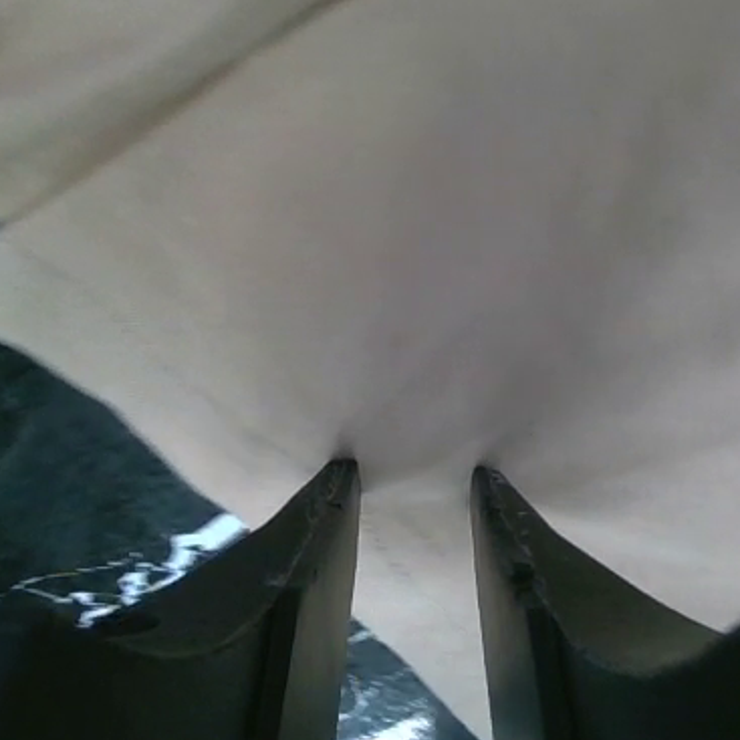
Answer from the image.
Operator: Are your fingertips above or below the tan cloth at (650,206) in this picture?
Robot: Below
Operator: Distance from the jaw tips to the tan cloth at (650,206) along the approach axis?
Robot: 22 millimeters
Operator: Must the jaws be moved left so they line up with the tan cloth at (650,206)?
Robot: No
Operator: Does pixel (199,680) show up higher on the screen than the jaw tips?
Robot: No
